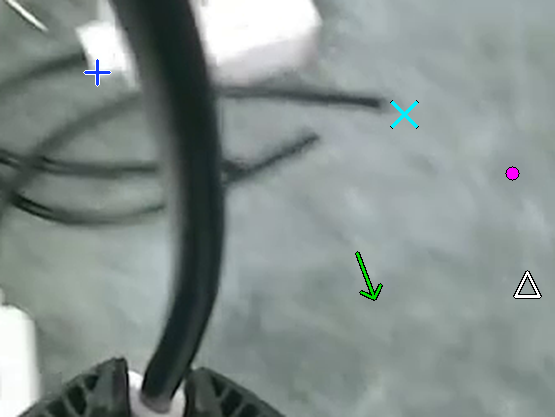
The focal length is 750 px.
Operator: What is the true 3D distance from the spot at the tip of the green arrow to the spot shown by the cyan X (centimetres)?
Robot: Looks like 5.1 centimetres.
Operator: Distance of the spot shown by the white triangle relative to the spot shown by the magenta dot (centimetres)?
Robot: roughly 2.9 centimetres
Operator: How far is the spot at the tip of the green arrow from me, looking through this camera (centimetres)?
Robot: The camera is 19.1 centimetres from the spot at the tip of the green arrow.
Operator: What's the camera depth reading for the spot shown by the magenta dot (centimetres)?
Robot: It's about 20.2 centimetres away.
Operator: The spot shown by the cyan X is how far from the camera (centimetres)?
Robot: Around 20.7 centimetres.
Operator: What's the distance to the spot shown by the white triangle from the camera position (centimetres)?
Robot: 19.3 centimetres, roughly.
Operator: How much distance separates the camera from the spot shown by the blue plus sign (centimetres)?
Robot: It's 20.8 centimetres away.
